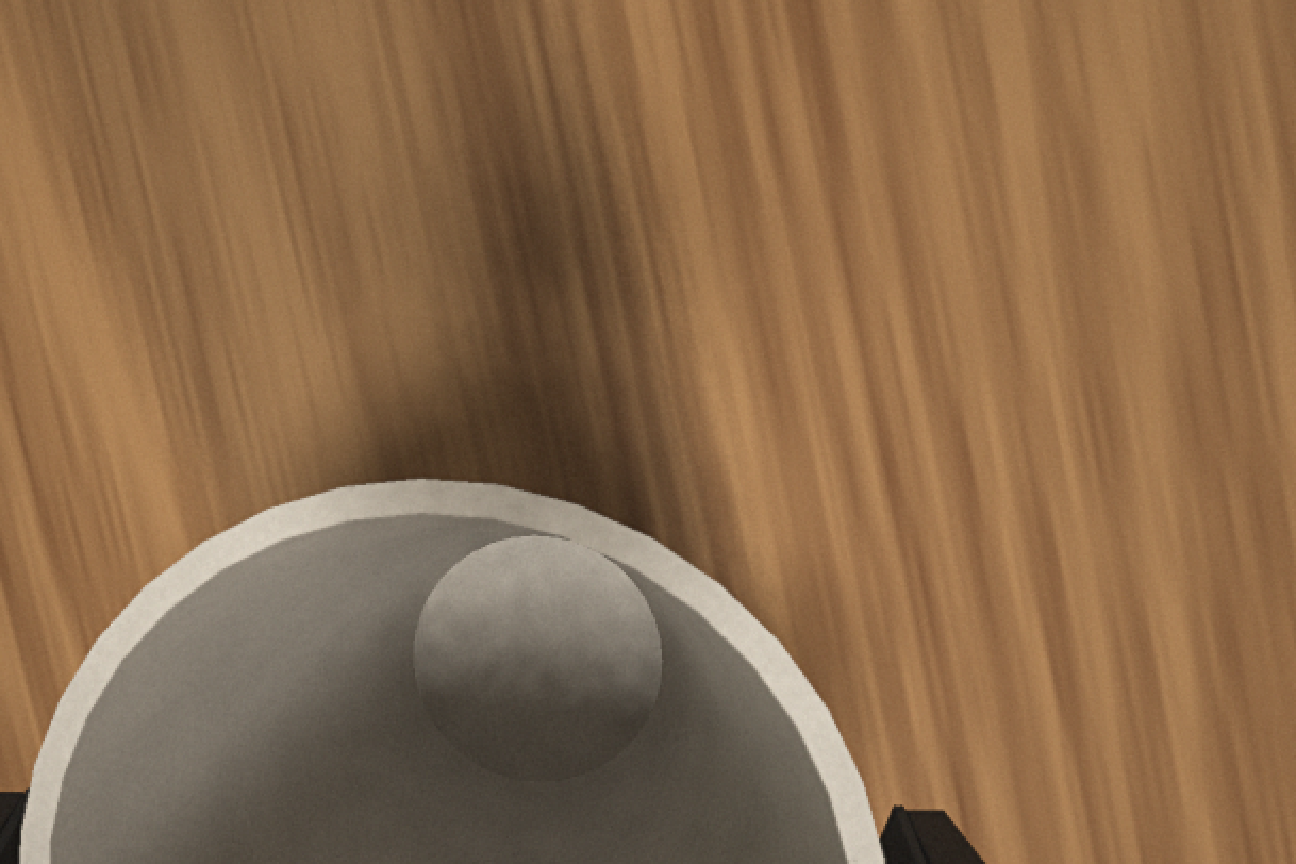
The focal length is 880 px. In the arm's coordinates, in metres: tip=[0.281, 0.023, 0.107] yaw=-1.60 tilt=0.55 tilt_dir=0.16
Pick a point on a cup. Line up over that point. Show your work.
Cup: at (445, 786)
Where the gripper would land: (533, 667)
Offset right in the picture: about -0.015 m
Offset up in the picture: about -0.020 m
Picture right, in the arm's axes = (cos(yaw), sin(yaw)) = (cos(-1.60), sin(-1.60)) = (-0.029, -1.000)
Picture up, in the arm's axes = (-sin(yaw), cos(yaw)) = (1.000, -0.029)
Move = offset right * picture right + offset up * picture up = -0.015 * (-0.029, -1.000) + (-0.020) * (1.000, -0.029) = (-0.020, 0.016) m
Goal = tip + move = (0.281, 0.023) + (-0.020, 0.016) = (0.261, 0.039) m
Length of the move = sqrt((-0.020)^2 + 0.016^2) = 0.026 m
Lined up already (within 0.02 m)? 0.026 >= 0.02, so no
